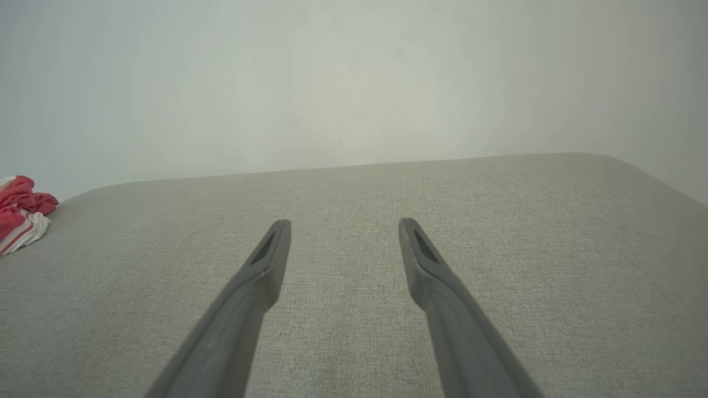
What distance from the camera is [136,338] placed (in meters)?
0.216

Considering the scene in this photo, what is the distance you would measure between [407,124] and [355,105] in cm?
12.0

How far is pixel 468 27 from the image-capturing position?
485 mm

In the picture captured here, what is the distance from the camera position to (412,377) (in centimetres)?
16.9

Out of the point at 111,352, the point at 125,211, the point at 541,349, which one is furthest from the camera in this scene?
the point at 125,211

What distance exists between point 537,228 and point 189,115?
2.396ft

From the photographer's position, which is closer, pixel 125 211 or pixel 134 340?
pixel 134 340

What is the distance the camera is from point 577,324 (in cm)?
18.0

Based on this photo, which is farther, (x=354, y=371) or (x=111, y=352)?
(x=111, y=352)

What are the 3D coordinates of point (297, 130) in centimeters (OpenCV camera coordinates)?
(-13.4, -21.0, 62.2)

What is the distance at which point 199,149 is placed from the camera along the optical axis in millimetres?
677

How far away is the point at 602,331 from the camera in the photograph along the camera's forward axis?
0.173m

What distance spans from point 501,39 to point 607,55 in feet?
0.650

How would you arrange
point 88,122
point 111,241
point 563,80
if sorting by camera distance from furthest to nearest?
point 88,122 > point 563,80 > point 111,241

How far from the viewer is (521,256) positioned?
23.4cm

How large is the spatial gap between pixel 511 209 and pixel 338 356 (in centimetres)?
23.5

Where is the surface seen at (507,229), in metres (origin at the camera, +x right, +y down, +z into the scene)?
(0.149, 0.008, 0.265)

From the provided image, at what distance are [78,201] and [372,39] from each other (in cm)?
63.1

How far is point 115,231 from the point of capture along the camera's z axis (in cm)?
35.0

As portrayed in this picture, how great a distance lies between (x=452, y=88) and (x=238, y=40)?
1.470 feet

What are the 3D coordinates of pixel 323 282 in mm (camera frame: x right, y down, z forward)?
(-28, 54, 236)

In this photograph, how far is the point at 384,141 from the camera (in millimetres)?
612

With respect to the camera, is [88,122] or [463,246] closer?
[463,246]
